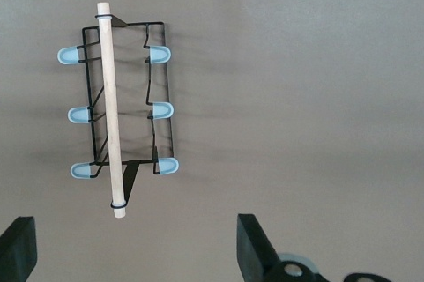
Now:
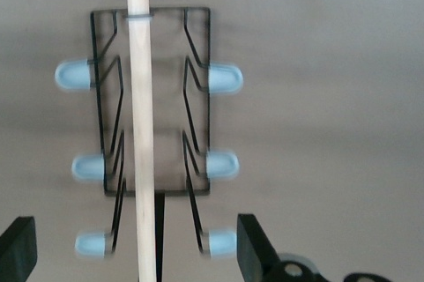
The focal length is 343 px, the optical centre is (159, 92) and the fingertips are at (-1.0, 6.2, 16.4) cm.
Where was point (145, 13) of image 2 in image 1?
[108, 14]
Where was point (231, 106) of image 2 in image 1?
[185, 91]
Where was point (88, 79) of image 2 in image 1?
[78, 57]
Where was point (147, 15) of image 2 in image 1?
[109, 15]
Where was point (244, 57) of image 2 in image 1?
[191, 56]
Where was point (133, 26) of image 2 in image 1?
[100, 22]
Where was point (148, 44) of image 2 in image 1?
[110, 31]
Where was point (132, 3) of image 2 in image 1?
[99, 9]
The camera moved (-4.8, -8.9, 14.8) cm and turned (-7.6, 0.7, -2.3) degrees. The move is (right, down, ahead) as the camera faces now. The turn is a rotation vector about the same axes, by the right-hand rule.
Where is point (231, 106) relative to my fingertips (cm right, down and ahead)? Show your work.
In image 1: (185, 91)
Lens distortion: small
Corrected for the turn = (185, 91) rotated by (7.6, -0.7, 2.3) degrees = (182, 46)
Shift in y = 46 − 106 = -60 px
Pixels from centre = 46 − 92 = -46 px
Depth = (focal length × move down − pixels from centre × move ahead) ÷ shift = (343 × (-8.9) − (-46) × 14.8) ÷ (-60) = (-3052.7 − (-680.8)) ÷ (-60) = -2371.9 ÷ (-60) = 39.5 cm
Right of the camera = (x − centre x) × depth ÷ focal length = (231 − 159) × 39.5 ÷ 343 = 8.3 cm
Down from the camera = (y − centre y) × depth ÷ focal length = (106 − 92) × 39.5 ÷ 343 = 1.6 cm
Offset = (right, down, depth) − fingertips = (8.3, 1.6, 39.5) − (-1.0, 6.2, 16.4) = (9.3, -4.6, 23.1) cm
If I closed now, would that point be between the fingertips? no
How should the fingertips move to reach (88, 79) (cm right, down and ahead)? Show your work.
In image 1: (78, 57)
Lens distortion: small
Corrected for the turn = (78, 57) rotated by (7.6, -0.7, 2.3) degrees = (74, 7)
Shift in y = 7 − 79 = -72 px
Pixels from centre = 7 − 92 = -85 px
Depth = (focal length × move down − pixels from centre × move ahead) ÷ shift = (343 × (-8.9) − (-85) × 14.8) ÷ (-72) = (-3052.7 − (-1258)) ÷ (-72) = -1794.7 ÷ (-72) = 24.9 cm
Right of the camera = (x − centre x) × depth ÷ focal length = (88 − 159) × 24.9 ÷ 343 = -5.2 cm
Down from the camera = (y − centre y) × depth ÷ focal length = (79 − 92) × 24.9 ÷ 343 = -0.9 cm
Offset = (right, down, depth) − fingertips = (-5.2, -0.9, 24.9) − (-1.0, 6.2, 16.4) = (-4.2, -7.1, 8.5) cm
If I closed now, would that point be between the fingertips? no
